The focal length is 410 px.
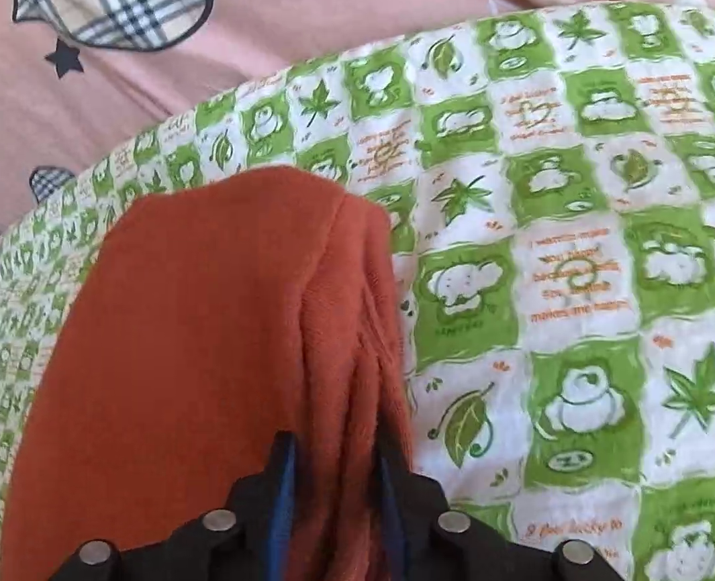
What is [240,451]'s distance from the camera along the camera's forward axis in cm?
12.9

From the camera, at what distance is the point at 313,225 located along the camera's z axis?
0.151m

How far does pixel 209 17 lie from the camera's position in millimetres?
231

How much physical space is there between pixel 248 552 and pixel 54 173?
515 millimetres

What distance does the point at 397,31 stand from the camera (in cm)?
22.6

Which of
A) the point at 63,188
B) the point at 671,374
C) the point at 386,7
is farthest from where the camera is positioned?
the point at 63,188

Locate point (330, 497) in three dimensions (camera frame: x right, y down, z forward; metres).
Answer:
(-0.007, 0.056, 0.102)

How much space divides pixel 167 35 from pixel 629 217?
1.024 ft

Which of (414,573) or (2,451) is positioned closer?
(414,573)

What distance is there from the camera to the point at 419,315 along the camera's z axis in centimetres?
15.0

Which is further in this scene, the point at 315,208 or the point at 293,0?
the point at 293,0

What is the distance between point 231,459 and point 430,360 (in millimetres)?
78

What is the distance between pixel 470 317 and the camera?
140 millimetres

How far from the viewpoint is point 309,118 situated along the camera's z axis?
23.9cm

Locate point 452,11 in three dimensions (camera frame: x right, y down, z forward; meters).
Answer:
(0.061, -0.176, 0.209)

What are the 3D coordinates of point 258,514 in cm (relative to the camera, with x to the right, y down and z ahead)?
(-2.1, 4.8, 7.6)

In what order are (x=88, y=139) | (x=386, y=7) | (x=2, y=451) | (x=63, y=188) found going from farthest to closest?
(x=63, y=188) > (x=88, y=139) > (x=2, y=451) > (x=386, y=7)

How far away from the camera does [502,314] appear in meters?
0.135

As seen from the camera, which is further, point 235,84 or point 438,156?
point 235,84

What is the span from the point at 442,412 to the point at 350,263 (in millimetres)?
60

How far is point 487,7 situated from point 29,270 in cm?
55.9

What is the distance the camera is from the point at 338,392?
0.378ft

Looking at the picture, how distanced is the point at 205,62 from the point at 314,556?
0.315 m
